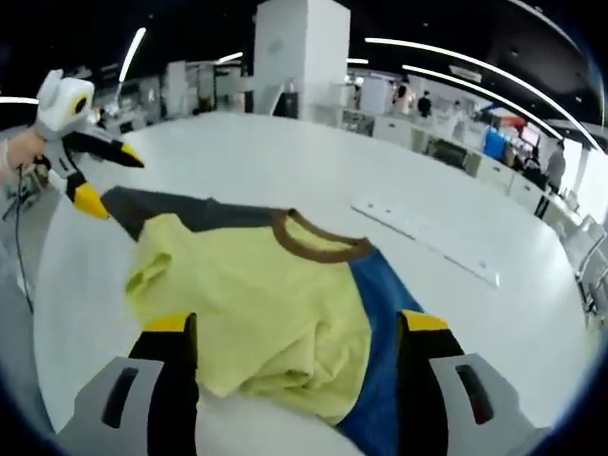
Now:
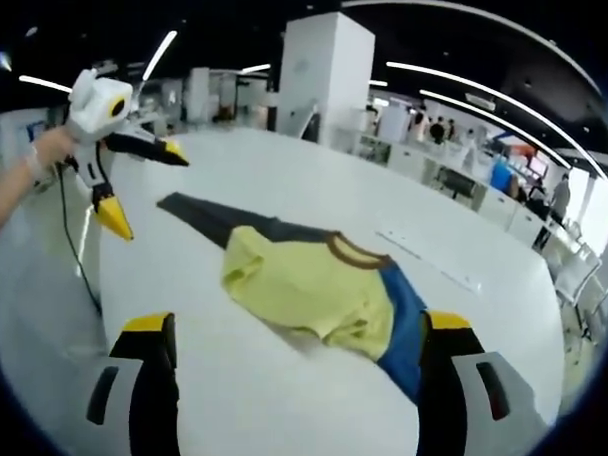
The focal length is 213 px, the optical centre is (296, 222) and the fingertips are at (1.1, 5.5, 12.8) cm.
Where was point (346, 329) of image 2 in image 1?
[276, 382]
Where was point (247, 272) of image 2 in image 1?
[148, 276]
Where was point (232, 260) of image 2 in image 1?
[137, 261]
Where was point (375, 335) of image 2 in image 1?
[336, 383]
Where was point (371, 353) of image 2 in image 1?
[326, 413]
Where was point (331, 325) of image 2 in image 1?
[253, 368]
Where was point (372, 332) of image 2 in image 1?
[330, 379]
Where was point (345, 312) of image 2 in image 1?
[283, 343]
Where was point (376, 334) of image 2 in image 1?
[338, 381]
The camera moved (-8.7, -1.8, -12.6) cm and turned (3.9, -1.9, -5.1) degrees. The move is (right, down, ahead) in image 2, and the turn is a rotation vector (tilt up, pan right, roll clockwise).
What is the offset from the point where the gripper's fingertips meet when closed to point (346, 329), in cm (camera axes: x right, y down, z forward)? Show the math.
In image 1: (276, 382)
Lens distortion: too large to triangulate
Estimated depth ≈ 24.0 cm
Right of the camera ≈ 6.4 cm
Down from the camera ≈ 13.5 cm
Offset = (right, down, depth) - fingertips = (6.4, 13.5, 24.0) - (1.1, 5.5, 12.8) = (5.3, 8.0, 11.2) cm
Would closing now pinch that exact spot? no
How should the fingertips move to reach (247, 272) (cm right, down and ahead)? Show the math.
In image 1: (148, 276)
Lens distortion: too large to triangulate
Estimated depth ≈ 31.5 cm
Right of the camera ≈ -7.5 cm
Down from the camera ≈ 7.7 cm
Offset = (right, down, depth) - fingertips = (-7.5, 7.7, 31.5) - (1.1, 5.5, 12.8) = (-8.6, 2.2, 18.7) cm
Would closing now pinch that exact spot? no
